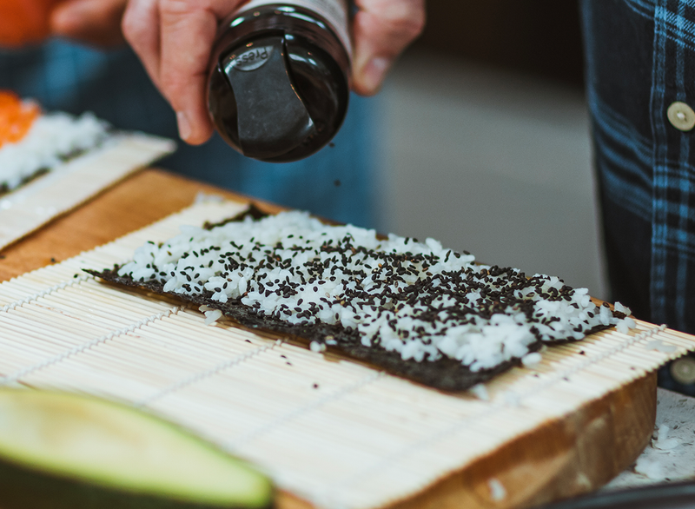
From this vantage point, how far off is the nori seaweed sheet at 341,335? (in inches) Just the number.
14.4

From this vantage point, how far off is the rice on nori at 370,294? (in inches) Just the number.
14.9

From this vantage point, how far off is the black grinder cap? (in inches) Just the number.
15.4

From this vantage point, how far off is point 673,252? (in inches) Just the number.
17.5

